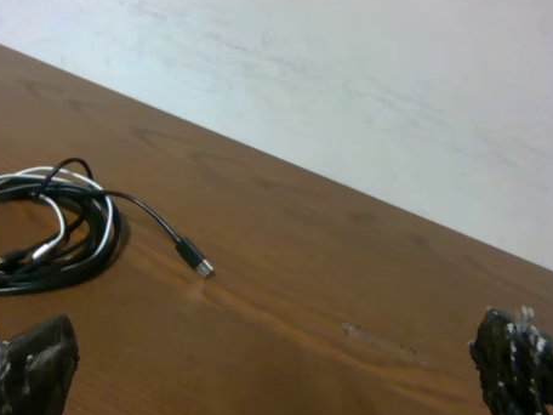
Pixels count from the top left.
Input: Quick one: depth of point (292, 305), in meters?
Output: 0.360 metres
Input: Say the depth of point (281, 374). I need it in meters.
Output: 0.293 metres
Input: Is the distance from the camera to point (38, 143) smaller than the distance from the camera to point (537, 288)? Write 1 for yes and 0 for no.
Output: 1
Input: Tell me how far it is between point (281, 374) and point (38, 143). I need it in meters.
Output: 0.385 metres
